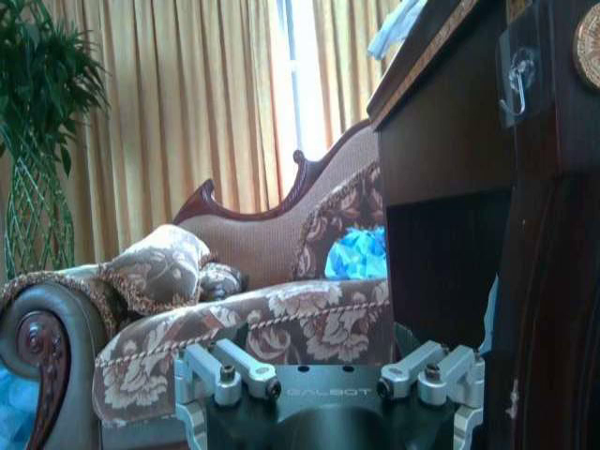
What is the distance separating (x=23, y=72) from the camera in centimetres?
169.4

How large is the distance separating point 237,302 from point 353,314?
1.235 ft

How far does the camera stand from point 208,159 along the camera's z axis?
246.9 cm

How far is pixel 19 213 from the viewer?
1.87m

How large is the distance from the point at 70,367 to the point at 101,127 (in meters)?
1.99

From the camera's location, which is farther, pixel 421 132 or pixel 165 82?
pixel 165 82

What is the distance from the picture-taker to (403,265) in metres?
0.58

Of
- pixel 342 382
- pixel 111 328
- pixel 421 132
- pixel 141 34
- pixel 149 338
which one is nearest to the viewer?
pixel 342 382

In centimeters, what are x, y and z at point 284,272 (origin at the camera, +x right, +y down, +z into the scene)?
(-10.5, 17.5, 173.8)

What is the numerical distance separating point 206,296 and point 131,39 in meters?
1.96

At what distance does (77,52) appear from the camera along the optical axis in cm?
184.7

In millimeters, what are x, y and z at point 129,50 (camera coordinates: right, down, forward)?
(-1383, -1085, 2419)

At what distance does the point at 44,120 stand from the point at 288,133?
61.42 inches

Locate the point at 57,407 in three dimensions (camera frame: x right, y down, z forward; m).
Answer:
(-0.770, 0.414, 0.951)

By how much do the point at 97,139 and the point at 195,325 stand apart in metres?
2.16

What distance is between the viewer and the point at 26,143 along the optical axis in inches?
68.56

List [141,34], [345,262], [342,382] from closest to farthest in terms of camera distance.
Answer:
1. [342,382]
2. [345,262]
3. [141,34]

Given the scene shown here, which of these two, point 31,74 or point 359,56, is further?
point 359,56

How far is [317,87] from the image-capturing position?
2487 mm

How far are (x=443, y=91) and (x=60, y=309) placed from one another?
1146 millimetres

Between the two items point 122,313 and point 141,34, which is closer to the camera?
point 122,313

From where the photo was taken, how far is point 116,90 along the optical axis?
2432 mm

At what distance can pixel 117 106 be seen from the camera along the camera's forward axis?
2442 millimetres
